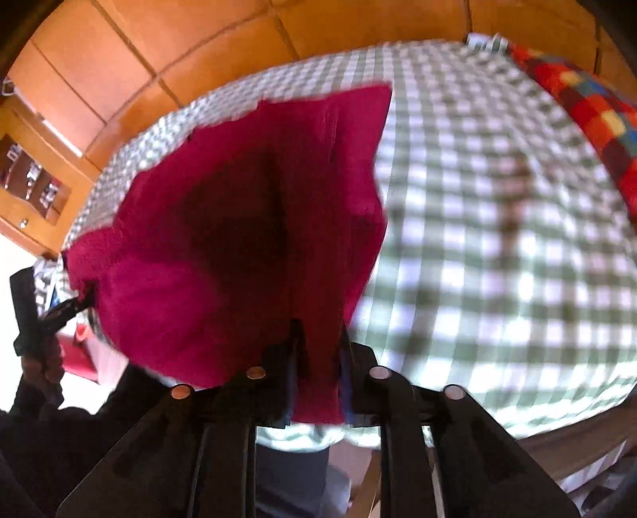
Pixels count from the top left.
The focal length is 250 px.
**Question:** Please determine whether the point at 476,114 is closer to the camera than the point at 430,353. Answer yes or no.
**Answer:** No

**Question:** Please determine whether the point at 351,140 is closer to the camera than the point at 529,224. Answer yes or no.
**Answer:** No

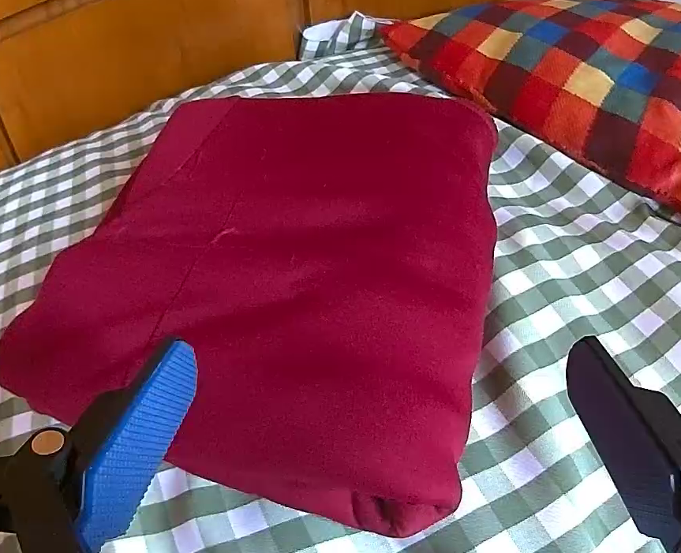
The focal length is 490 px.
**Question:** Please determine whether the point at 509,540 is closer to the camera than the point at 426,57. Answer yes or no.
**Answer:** Yes

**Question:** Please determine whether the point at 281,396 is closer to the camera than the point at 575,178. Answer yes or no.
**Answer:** Yes

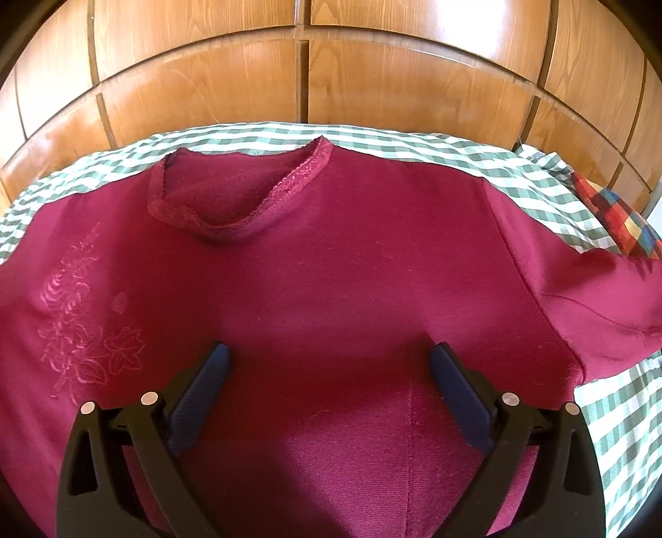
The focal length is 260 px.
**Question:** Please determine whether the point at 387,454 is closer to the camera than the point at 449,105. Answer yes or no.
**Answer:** Yes

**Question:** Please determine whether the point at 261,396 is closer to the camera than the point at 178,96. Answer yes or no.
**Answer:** Yes

